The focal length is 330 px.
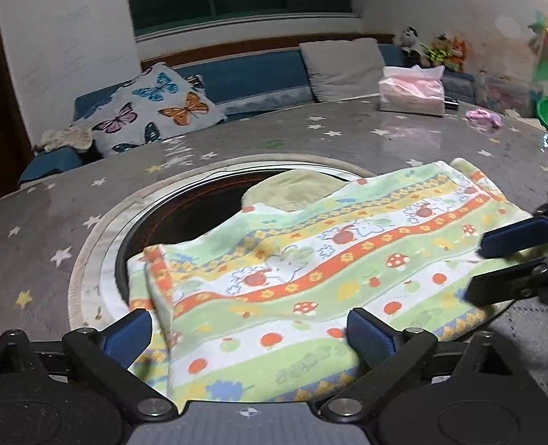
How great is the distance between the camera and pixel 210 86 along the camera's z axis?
1.721m

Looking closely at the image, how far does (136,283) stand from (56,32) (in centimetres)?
191.1

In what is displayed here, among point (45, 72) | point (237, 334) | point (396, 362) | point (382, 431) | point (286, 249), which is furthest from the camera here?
point (45, 72)

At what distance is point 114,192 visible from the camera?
0.368 meters

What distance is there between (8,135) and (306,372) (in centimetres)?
221.3

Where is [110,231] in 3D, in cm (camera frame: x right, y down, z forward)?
(-16.0, 0.8, 29.4)

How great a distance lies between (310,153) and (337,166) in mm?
49

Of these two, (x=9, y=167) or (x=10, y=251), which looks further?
(x=9, y=167)

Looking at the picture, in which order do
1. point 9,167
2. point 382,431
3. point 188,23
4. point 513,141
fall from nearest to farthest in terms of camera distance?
point 382,431
point 513,141
point 9,167
point 188,23

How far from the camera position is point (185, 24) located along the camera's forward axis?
2.118m

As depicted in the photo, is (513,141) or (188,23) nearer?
(513,141)

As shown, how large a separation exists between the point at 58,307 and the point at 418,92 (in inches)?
23.36

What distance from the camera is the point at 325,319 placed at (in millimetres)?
166

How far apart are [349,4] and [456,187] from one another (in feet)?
10.245

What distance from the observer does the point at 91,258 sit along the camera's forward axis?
0.258m

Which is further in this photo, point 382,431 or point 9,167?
point 9,167

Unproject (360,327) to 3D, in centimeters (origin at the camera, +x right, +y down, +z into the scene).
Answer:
(3.8, 4.5, 13.5)

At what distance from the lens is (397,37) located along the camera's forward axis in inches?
88.95

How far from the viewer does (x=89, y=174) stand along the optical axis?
43.8 centimetres

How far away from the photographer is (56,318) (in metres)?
0.193

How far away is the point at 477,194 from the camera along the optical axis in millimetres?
243

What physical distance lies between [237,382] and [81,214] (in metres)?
0.300

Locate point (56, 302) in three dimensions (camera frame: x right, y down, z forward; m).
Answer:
(-0.169, 0.061, 0.208)
